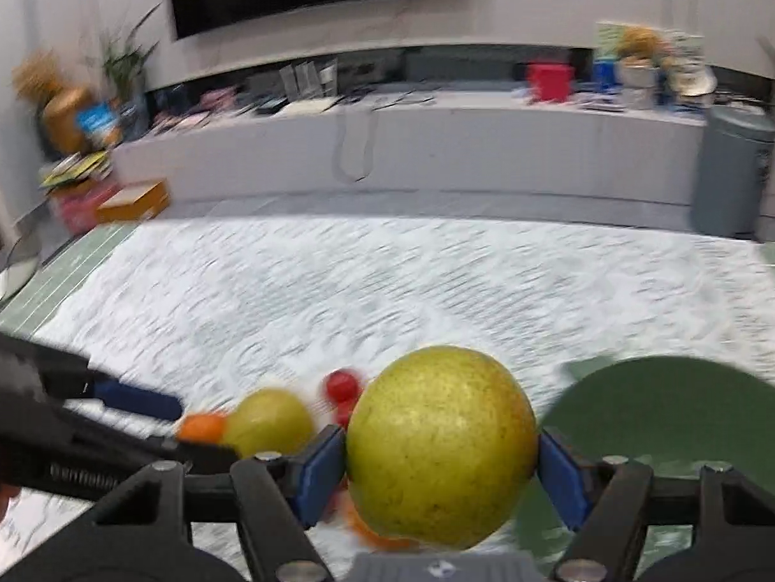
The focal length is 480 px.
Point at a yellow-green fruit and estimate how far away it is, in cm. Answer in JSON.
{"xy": [441, 445], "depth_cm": 11.6}
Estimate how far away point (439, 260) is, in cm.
51.1
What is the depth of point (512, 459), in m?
0.12
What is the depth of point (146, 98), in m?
1.77
